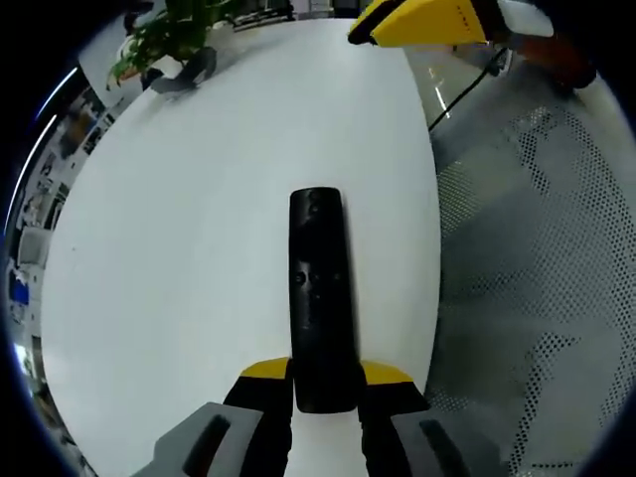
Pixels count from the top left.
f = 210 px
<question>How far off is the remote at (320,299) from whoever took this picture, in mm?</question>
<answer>111</answer>
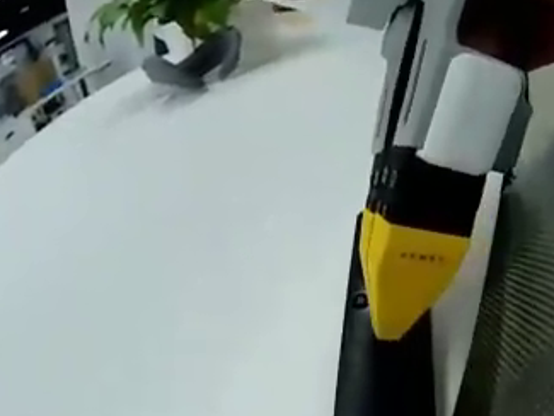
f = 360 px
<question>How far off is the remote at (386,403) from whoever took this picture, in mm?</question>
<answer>105</answer>
